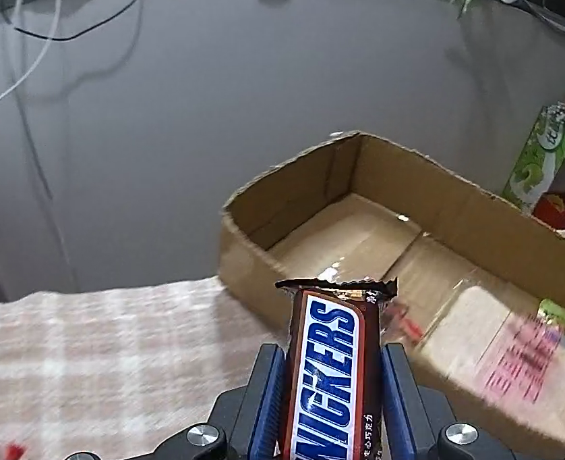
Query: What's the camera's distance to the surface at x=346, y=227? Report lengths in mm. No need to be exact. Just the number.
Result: 321
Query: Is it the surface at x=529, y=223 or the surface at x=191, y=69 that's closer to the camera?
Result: surface at x=529, y=223
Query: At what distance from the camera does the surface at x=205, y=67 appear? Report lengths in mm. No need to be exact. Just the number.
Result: 551
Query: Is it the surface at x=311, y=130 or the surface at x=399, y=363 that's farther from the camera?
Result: surface at x=311, y=130
